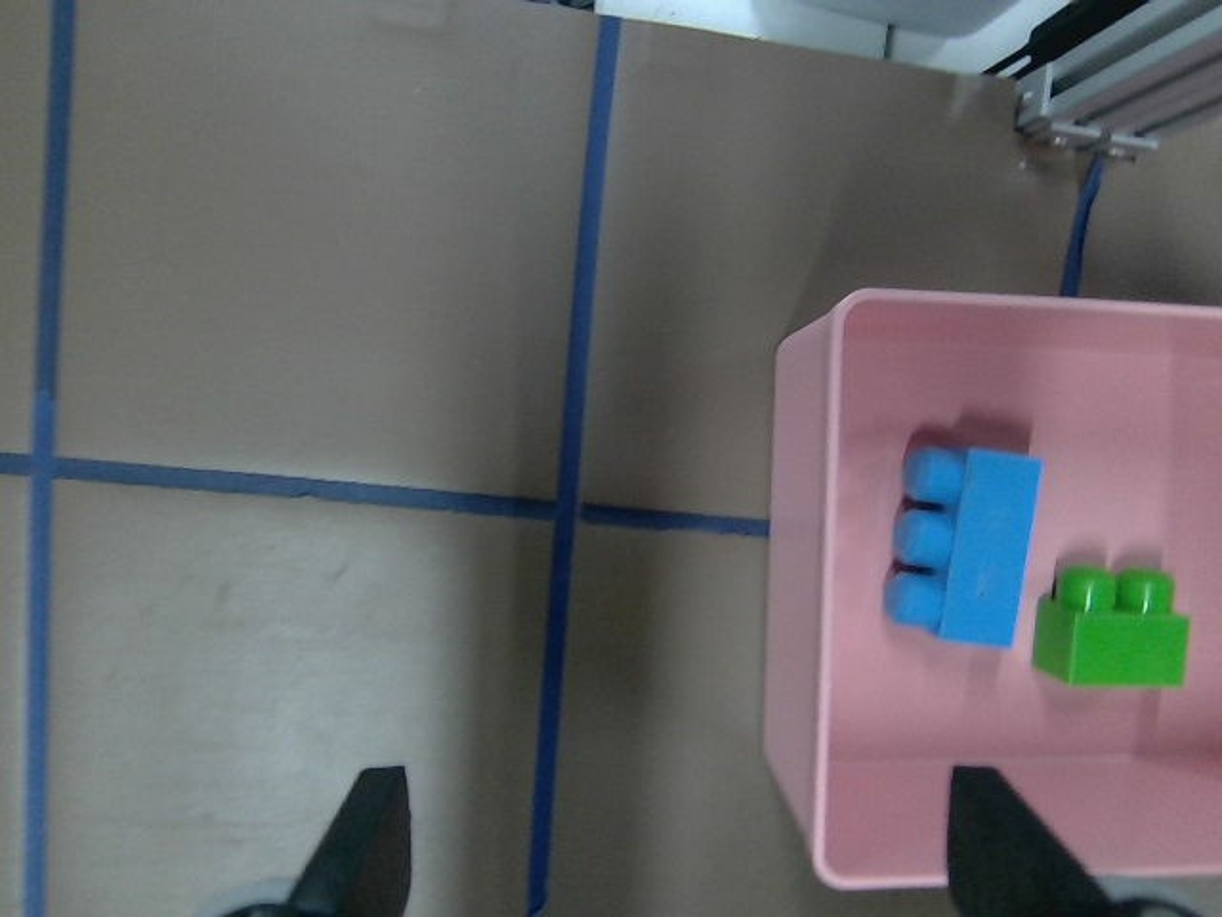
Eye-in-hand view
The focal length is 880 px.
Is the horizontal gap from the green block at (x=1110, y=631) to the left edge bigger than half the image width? Yes.
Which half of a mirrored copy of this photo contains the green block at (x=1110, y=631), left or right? Left.
